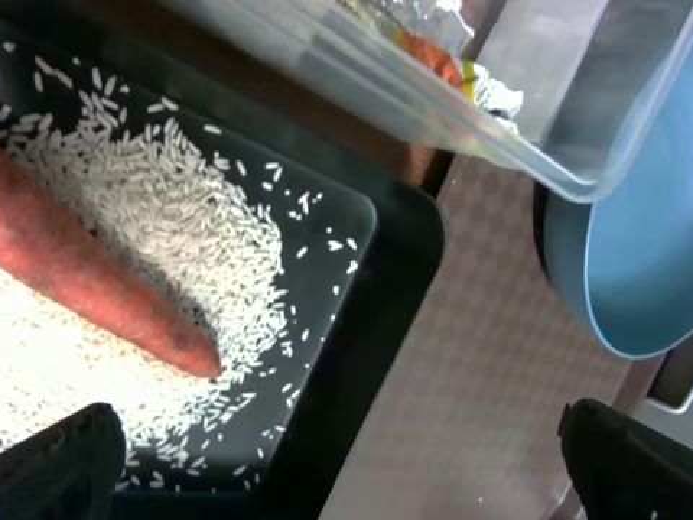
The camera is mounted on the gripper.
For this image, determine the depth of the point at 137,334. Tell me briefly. 0.17 m from the camera.
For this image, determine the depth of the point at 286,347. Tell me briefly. 0.23 m from the camera.
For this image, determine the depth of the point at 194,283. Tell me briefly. 0.19 m from the camera.
